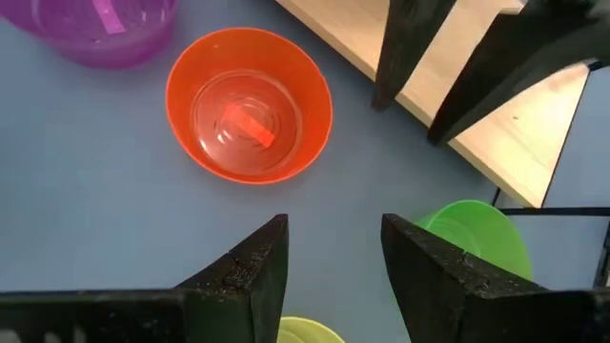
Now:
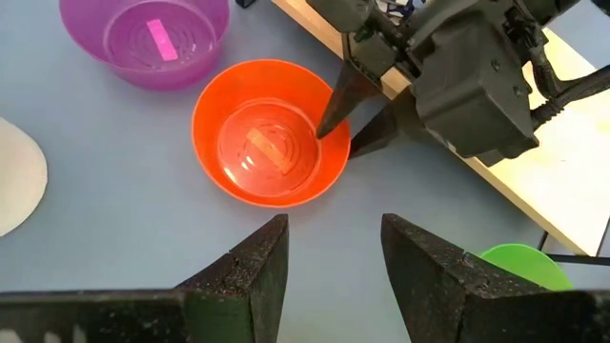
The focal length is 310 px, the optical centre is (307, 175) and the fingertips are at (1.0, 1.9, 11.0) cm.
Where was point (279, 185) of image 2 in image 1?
[261, 160]
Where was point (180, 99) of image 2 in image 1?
[135, 76]
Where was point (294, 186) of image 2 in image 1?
[276, 161]
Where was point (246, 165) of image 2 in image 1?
[225, 141]
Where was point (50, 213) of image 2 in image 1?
out of view
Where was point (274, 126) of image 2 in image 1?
[251, 99]
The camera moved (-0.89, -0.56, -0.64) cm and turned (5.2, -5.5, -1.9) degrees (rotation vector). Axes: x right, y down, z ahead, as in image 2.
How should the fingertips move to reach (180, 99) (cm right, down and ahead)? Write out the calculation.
In image 1: (135, 76)
Lens distortion: small
Corrected for the turn = (135, 76) rotated by (-5.2, 5.5, 1.9) degrees = (178, 105)
Disparity in y = 105 − 99 = 6 px, too small to triangulate
Depth ≈ 26.8 cm
Right of the camera ≈ -11.1 cm
Down from the camera ≈ -6.7 cm
From the fingertips = (right, down, depth) − fingertips = (-11.1, -6.7, 26.8) − (1.0, 1.9, 11.0) = (-12.1, -8.6, 15.8) cm
Would closing now pinch that exact spot? no
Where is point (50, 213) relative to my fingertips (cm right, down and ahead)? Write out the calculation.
In image 1: out of view, so can't triangulate
Depth ≈ 22.0 cm
Right of the camera ≈ -18.6 cm
Down from the camera ≈ 2.8 cm
From the fingertips = (right, down, depth) − fingertips = (-18.6, 2.8, 22.0) − (1.0, 1.9, 11.0) = (-19.6, 0.9, 11.0) cm
Would closing now pinch that exact spot? no
